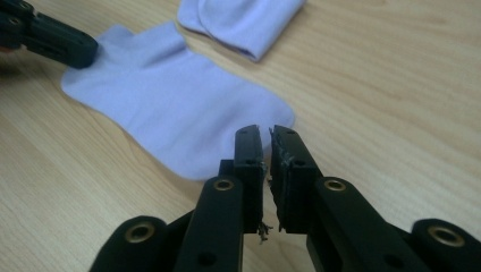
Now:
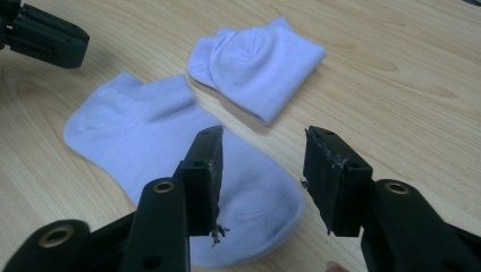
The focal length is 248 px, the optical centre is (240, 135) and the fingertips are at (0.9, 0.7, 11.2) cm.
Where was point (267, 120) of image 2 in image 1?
[256, 55]
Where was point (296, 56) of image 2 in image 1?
out of view
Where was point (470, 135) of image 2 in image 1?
[460, 56]
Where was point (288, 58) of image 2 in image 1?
out of view
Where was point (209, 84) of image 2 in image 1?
[199, 29]
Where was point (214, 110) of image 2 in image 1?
[205, 53]
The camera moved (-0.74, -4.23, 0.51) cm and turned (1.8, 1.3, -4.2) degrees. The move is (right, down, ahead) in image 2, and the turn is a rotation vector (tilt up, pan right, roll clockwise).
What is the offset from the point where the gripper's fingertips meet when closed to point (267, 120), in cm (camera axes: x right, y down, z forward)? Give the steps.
Same point in image 1: (256, 55)
Lens distortion: small
Corrected for the turn = (256, 55) rotated by (-1.8, -1.3, 4.2) degrees = (256, 65)
Shift in y = 65 - 120 = -55 px
Pixels from centre = 65 - 135 = -70 px
Depth = (focal length · move down - pixels from centre · move ahead) / shift = (248 · (-4.23) - (-70) · 0.51) / (-55) = (-1049.04 - (-35.7)) / (-55) = -1013.34 / (-55) = 18.4 cm
Right of the camera = (x - centre x) · depth / focal length = (267 - 240) · 18.4 / 248 = 2.0 cm
Down from the camera = (y - centre y) · depth / focal length = (120 - 135) · 18.4 / 248 = -1.1 cm
Offset = (right, down, depth) - fingertips = (2.0, -1.1, 18.4) - (0.9, 0.7, 11.2) = (1.1, -1.8, 7.2) cm
Between the fingers? no
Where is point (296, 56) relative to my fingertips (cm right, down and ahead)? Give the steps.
Same point in image 1: out of view, so can't triangulate
Estimated depth ≈ 20.1 cm
Right of the camera = (x - centre x) · depth / focal length = (296 - 240) · 20.1 / 248 = 4.5 cm
Down from the camera = (y - centre y) · depth / focal length = (56 - 135) · 20.1 / 248 = -6.4 cm
Offset = (right, down, depth) - fingertips = (4.5, -6.4, 20.1) - (0.9, 0.7, 11.2) = (3.6, -7.1, 8.9) cm
Between the fingers? no
